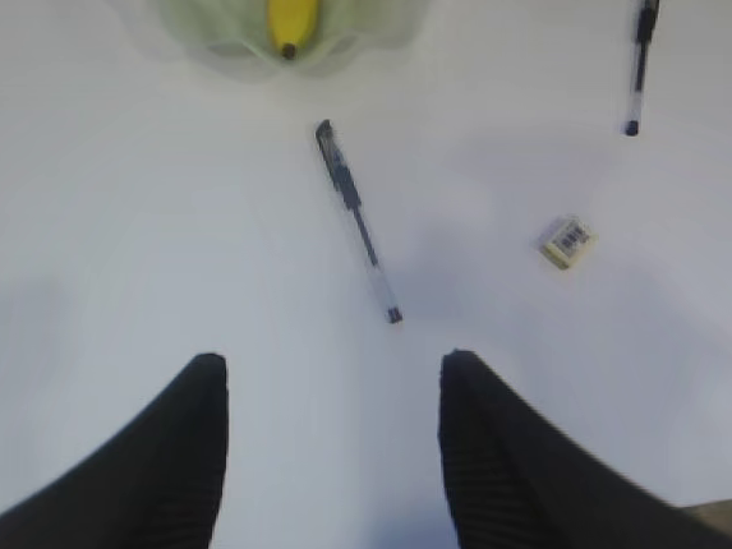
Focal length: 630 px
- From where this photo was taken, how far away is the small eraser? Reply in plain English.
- Roughly 42.3 cm from the viewpoint.
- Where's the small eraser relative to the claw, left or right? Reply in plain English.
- I'm going with right.
